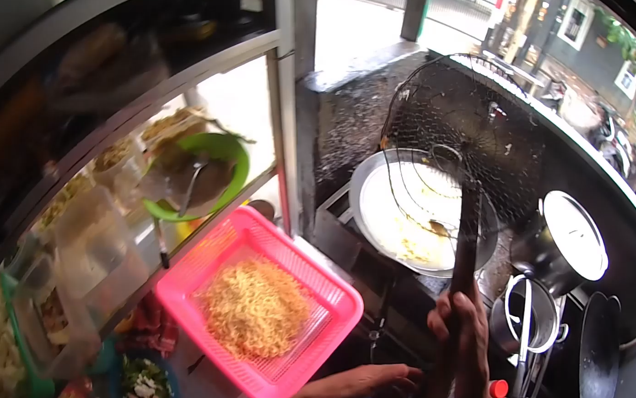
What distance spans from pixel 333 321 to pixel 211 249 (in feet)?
1.102

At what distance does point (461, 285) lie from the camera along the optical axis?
338 mm

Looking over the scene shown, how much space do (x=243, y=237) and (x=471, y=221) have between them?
1.758 ft

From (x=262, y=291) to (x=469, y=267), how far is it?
42.9 centimetres

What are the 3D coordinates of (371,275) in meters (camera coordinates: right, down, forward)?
(0.172, 0.242, 0.873)

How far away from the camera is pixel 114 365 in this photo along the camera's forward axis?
0.472m

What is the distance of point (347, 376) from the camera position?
317 millimetres

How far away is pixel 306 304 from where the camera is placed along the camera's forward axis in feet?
2.020

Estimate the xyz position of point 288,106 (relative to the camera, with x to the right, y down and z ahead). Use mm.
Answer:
(-45, -145, 419)

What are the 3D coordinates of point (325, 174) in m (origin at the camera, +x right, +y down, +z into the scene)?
(0.021, -0.075, 0.841)

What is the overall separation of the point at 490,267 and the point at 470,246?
0.545 m

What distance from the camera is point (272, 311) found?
57.0cm

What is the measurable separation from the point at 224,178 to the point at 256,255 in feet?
0.844

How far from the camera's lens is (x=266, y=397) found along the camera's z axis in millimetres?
419

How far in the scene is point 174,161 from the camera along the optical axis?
0.508 meters

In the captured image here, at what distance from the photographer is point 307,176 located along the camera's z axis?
0.856 metres

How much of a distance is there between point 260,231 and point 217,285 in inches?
6.55

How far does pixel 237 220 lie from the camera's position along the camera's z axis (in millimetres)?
694
